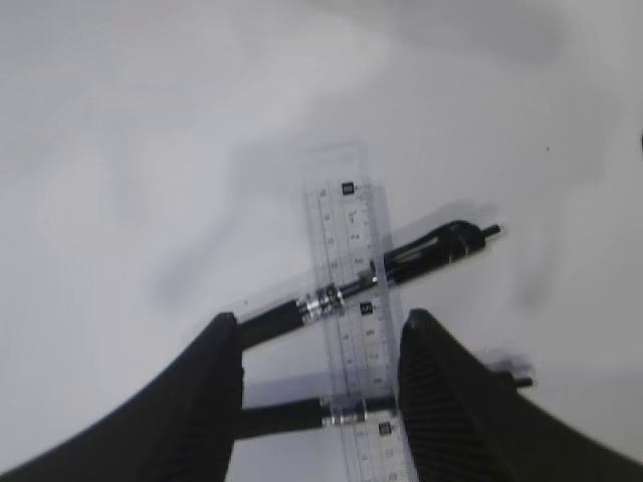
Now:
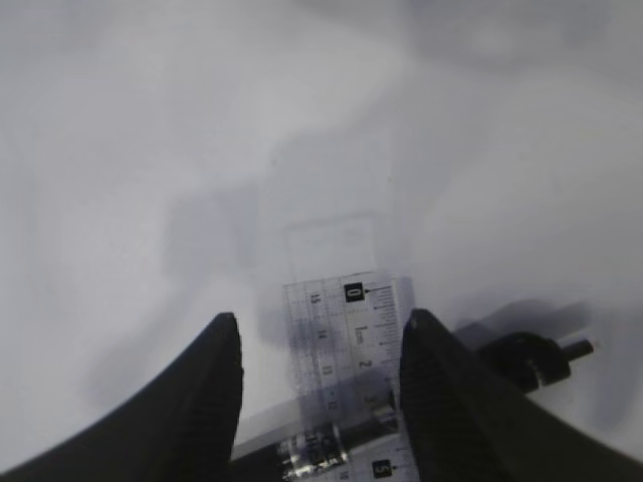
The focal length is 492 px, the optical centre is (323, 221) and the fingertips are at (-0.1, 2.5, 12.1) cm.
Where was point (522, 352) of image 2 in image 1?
[457, 232]
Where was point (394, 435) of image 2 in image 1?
[374, 287]
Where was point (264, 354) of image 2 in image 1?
[288, 240]
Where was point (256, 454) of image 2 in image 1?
[280, 308]
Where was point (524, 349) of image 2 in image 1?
[458, 231]
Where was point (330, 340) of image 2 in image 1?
[332, 225]
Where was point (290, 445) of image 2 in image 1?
[306, 297]
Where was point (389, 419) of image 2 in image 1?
[371, 279]
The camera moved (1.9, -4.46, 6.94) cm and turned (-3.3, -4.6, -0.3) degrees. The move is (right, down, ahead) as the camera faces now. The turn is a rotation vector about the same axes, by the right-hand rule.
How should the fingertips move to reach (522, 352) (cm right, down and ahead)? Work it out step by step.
Same point in image 1: (457, 232)
Lens distortion: small
Without the rotation = (457, 232) rotated by (3.3, 4.6, 0.3) degrees = (501, 204)
Disparity in y = 204 - 352 = -148 px
Pixels from centre = 204 - 221 = -17 px
Depth = (focal length · move down - pixels from centre · move ahead) / disparity = (492 · (-4.46) - (-17) · 6.94) / (-148) = (-2194.32 - (-117.98)) / (-148) = -2076.34 / (-148) = 14.0 cm
Right of the camera = (x - centre x) · depth / focal length = (522 - 323) · 14.0 / 492 = 5.7 cm
Down from the camera = (y - centre y) · depth / focal length = (352 - 221) · 14.0 / 492 = 3.7 cm
From the fingertips = (right, down, depth) - fingertips = (5.7, 3.7, 14.0) - (-0.1, 2.5, 12.1) = (5.8, 1.2, 1.9) cm
If I closed now, would that point be between the fingertips? no
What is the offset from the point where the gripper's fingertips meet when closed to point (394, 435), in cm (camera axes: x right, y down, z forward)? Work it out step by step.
Same point in image 1: (374, 287)
Lens distortion: small
Without the rotation = (374, 287) rotated by (3.3, 4.6, 0.3) degrees = (414, 259)
Disparity in y = 259 - 435 = -176 px
Pixels from centre = 259 - 221 = 38 px
Depth = (focal length · move down - pixels from centre · move ahead) / disparity = (492 · (-4.46) - 38 · 6.94) / (-176) = (-2194.32 - 263.72) / (-176) = -2458.04 / (-176) = 14.0 cm
Right of the camera = (x - centre x) · depth / focal length = (394 - 323) · 14.0 / 492 = 2.0 cm
Down from the camera = (y - centre y) · depth / focal length = (435 - 221) · 14.0 / 492 = 6.1 cm
From the fingertips = (right, down, depth) - fingertips = (2.0, 6.1, 14.0) - (-0.1, 2.5, 12.1) = (2.1, 3.6, 1.9) cm
If I closed now, would that point be between the fingertips? no
